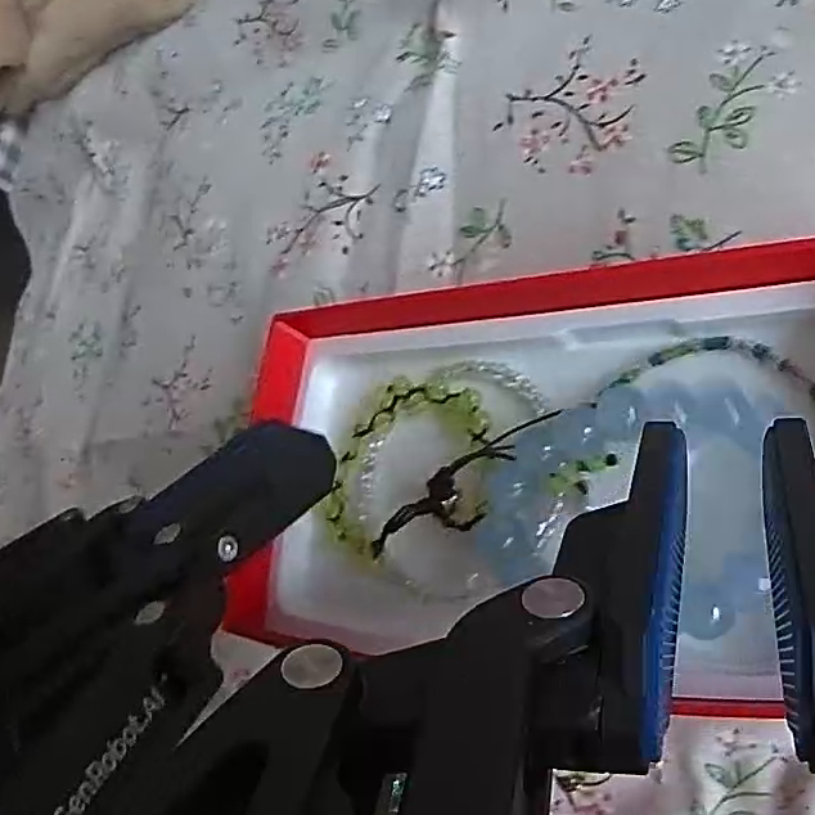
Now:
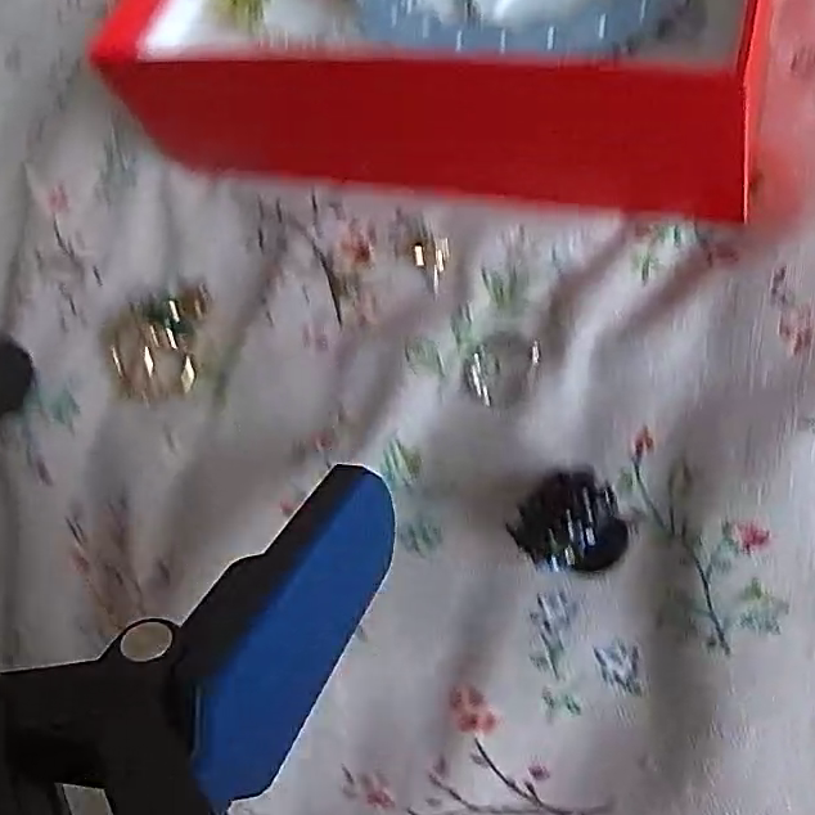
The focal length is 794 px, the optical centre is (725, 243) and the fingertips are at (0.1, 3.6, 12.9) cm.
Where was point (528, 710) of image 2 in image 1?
out of view
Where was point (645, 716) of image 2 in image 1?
out of view
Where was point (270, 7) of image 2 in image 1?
[388, 552]
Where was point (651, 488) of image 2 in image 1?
out of view
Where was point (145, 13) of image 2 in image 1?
[264, 564]
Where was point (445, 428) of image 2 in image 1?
out of view
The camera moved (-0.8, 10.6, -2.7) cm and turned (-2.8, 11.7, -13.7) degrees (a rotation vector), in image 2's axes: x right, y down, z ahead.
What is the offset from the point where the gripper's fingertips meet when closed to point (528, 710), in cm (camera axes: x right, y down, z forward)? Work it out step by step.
Same point in image 1: out of view, so can't triangulate
Depth ≈ 14.6 cm
Right of the camera ≈ -4.2 cm
Down from the camera ≈ 10.1 cm
From the fingertips = (right, down, depth) − fingertips = (-4.2, 10.1, 14.6) − (0.1, 3.6, 12.9) = (-4.3, 6.5, 1.7) cm
Between the fingers? no
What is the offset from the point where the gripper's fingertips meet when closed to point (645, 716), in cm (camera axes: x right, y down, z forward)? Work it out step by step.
Same point in image 1: out of view, so can't triangulate
Depth ≈ 14.4 cm
Right of the camera ≈ -1.7 cm
Down from the camera ≈ 9.9 cm
From the fingertips = (right, down, depth) − fingertips = (-1.7, 9.9, 14.4) − (0.1, 3.6, 12.9) = (-1.8, 6.3, 1.5) cm
Between the fingers? no
